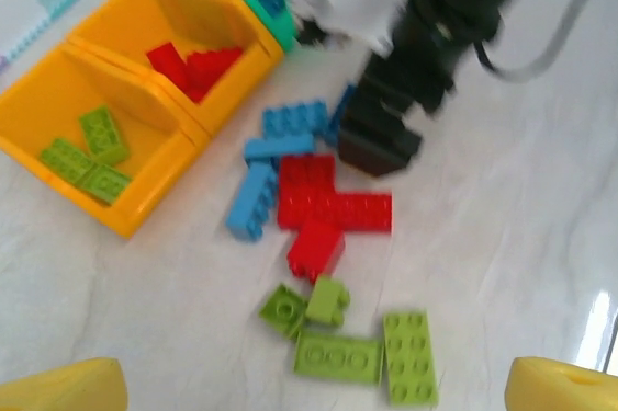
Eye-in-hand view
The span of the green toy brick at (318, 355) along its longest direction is 63mm.
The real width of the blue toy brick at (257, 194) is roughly 30mm.
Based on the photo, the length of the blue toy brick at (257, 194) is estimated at 68mm.
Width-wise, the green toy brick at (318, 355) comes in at 30mm.
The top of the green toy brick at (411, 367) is 23mm above the table.
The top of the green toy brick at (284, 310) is 24mm above the table.
